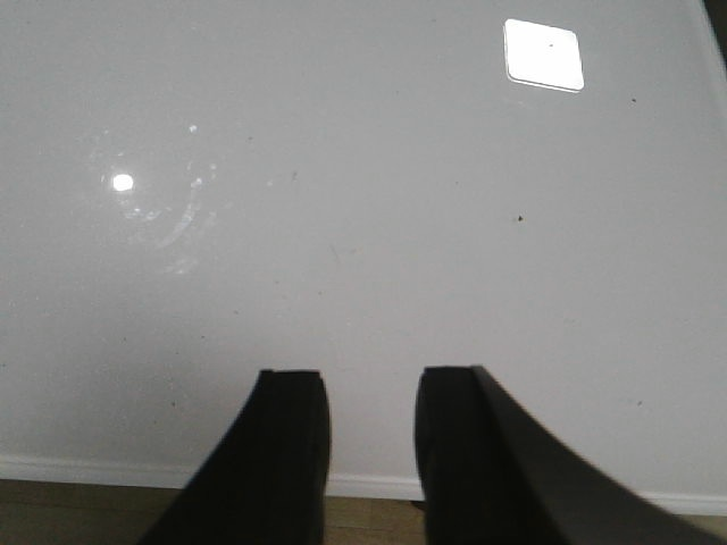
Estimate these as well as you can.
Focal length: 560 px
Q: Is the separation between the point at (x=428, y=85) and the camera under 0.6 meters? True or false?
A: True
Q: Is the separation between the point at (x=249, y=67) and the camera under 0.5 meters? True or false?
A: True
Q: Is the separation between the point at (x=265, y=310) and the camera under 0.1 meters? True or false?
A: False
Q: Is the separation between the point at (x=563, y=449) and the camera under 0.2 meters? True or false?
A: True
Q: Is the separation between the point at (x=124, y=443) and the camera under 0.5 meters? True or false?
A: True
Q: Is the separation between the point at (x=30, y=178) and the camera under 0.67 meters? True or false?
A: True
